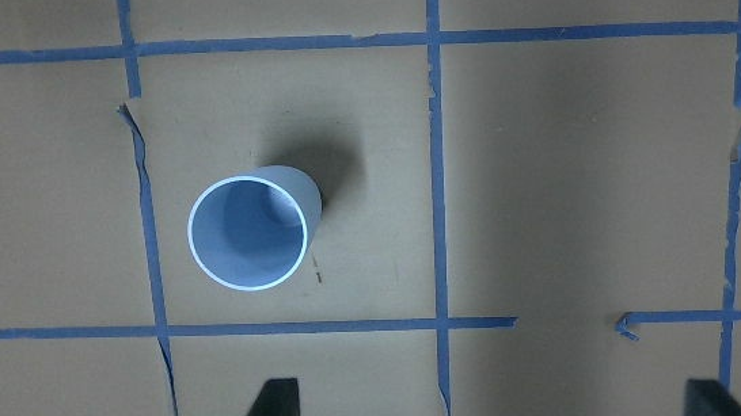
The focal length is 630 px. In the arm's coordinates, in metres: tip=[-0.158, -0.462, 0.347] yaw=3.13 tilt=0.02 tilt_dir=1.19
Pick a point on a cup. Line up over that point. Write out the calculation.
Cup: at (251, 224)
Going straight down, the gripper lands at: (460, 180)
Offset right in the picture ≈ -0.168 m
Offset up in the picture ≈ -0.031 m
Picture right, in the arm's axes = (cos(yaw), sin(yaw)) = (cos(3.13), sin(3.13)) = (-1.000, 0.012)
Picture up, in the arm's axes = (-sin(yaw), cos(yaw)) = (-0.012, -1.000)
Move = offset right * picture right + offset up * picture up = -0.168 * (-1.000, 0.012) + (-0.031) * (-0.012, -1.000) = (0.168, 0.029) m
Target = tip + move = (-0.158, -0.462) + (0.168, 0.029) = (0.010, -0.433) m
Length of the move = sqrt(0.168^2 + 0.029^2) = 0.170 m
Already lined up (within 0.02 m)? 0.170 >= 0.02, so no
